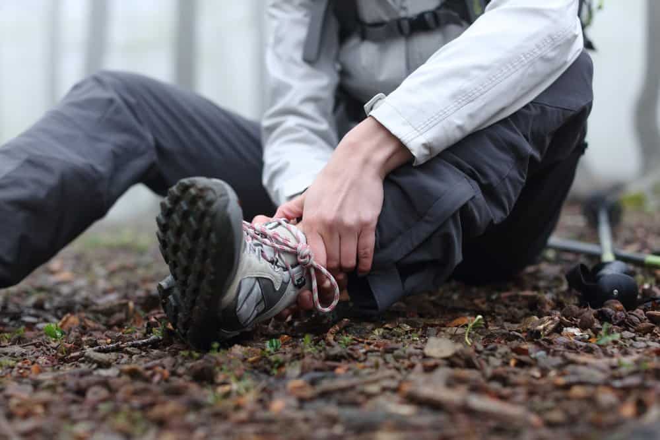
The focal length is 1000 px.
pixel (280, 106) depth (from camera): 1.65m.
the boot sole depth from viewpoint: 1.17m.
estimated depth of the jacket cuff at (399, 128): 1.28m.
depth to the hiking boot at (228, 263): 1.16m.
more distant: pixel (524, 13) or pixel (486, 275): Pixel (486, 275).
